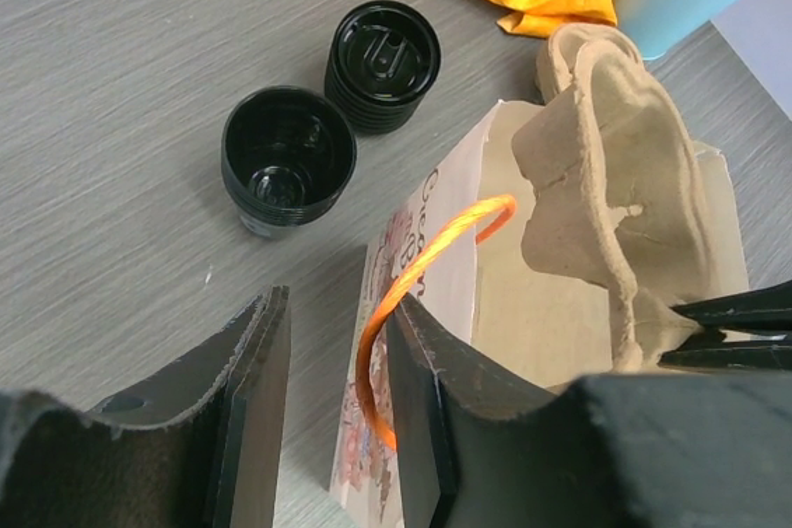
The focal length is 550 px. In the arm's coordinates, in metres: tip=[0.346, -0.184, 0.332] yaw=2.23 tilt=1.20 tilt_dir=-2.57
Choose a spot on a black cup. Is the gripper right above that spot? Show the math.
Black cup: at (288, 143)
Where the gripper would land: (256, 371)
Offset right in the picture ≈ 0.011 m
Offset up in the picture ≈ 0.163 m
Picture right, in the arm's axes = (cos(yaw), sin(yaw)) = (cos(2.23), sin(2.23)) = (-0.612, 0.790)
Picture up, in the arm's axes = (-sin(yaw), cos(yaw)) = (-0.790, -0.612)
Move = offset right × picture right + offset up × picture up = 0.011 × (-0.612, 0.790) + 0.163 × (-0.790, -0.612) = (-0.136, -0.091) m
New position = tip + move = (0.346, -0.184) + (-0.136, -0.091) = (0.210, -0.275) m
Distance to move = √((-0.136)² + (-0.091)²) = 0.164 m
Lined up (within 0.02 m)? 0.164 ≥ 0.02, so no
